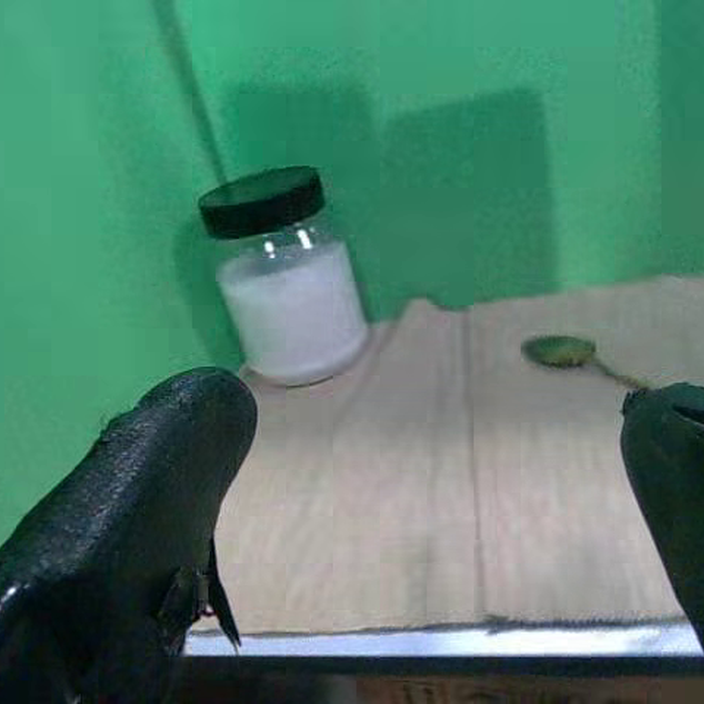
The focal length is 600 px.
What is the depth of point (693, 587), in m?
0.081
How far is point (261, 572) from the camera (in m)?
0.322
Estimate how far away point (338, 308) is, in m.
0.477
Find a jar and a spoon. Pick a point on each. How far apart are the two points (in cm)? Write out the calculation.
Jar: pixel (283, 270), depth ≈ 44.4 cm
Spoon: pixel (547, 351), depth ≈ 44.5 cm
Gap across the image ≈ 20.5 cm
Depth gap = 44.5 − 44.4 = 0.1 cm
Total distance = √(gap across the image² + depth gap²) = √(20.5² + 0.1²) = 20.5 cm
